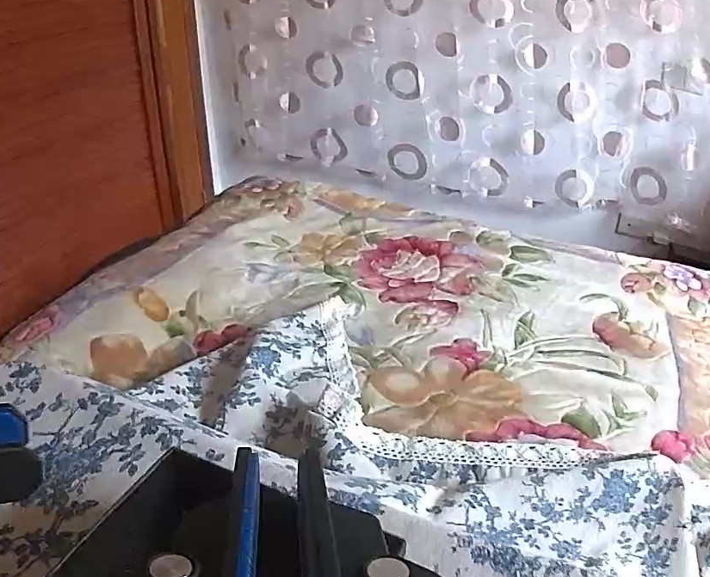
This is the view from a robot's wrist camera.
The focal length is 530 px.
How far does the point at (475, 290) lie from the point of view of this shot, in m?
about 1.064 meters
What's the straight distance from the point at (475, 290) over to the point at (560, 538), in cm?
about 64.5 centimeters
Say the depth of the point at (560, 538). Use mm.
about 467 millimeters
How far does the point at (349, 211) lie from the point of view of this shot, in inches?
about 53.7 inches
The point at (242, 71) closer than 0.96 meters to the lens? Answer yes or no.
no
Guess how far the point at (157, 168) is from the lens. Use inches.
about 50.5 inches
